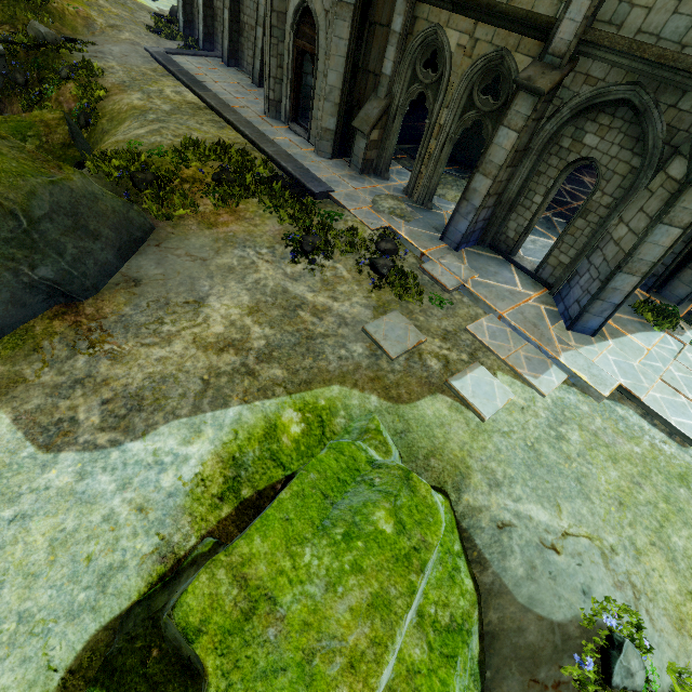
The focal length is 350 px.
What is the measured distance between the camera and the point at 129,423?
17.6 feet

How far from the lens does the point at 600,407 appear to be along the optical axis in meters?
7.24

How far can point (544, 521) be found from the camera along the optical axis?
5.46 meters

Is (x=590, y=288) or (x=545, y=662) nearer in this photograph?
(x=545, y=662)

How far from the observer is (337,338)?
736cm

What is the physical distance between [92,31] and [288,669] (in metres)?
27.2

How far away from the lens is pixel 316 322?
7582 millimetres

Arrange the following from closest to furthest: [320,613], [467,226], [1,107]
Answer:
[320,613] < [467,226] < [1,107]

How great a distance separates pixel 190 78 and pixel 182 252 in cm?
1262

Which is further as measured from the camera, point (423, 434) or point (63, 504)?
point (423, 434)

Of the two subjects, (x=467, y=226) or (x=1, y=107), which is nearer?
(x=467, y=226)

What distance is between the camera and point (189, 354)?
21.1 feet

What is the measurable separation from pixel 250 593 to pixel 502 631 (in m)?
3.97

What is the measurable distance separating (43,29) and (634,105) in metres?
21.2

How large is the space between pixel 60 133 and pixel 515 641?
1547 cm

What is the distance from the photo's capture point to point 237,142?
41.0 feet

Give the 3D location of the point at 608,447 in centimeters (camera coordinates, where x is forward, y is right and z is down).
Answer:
(658, 499, 192)

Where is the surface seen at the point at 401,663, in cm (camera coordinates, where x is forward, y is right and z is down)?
(398, 64, 365)

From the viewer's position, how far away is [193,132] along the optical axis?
1172 cm

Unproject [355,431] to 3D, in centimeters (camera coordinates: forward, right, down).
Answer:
(597, 16, 148)

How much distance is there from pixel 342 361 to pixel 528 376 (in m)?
3.94

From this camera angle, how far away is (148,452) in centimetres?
514

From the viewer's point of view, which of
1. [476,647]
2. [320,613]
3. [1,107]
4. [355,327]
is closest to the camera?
[320,613]
